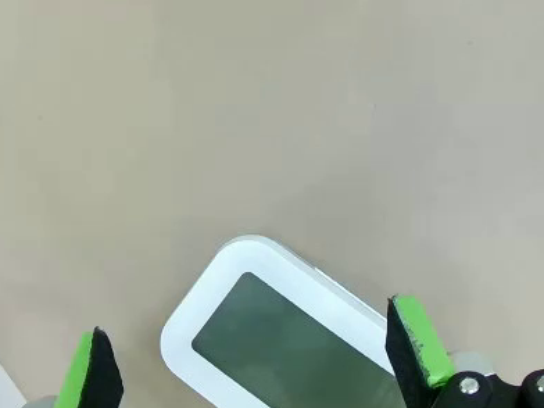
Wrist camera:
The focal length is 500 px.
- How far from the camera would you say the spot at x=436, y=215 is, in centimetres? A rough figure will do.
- 24 centimetres.
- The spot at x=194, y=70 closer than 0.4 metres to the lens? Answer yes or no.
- Yes.
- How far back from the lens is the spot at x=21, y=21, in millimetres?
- 267 millimetres.
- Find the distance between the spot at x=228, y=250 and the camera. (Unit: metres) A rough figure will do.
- 0.20 metres.
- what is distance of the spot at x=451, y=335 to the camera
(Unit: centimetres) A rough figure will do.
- 24 centimetres.
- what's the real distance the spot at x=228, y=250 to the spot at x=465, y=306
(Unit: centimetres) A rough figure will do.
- 13 centimetres.
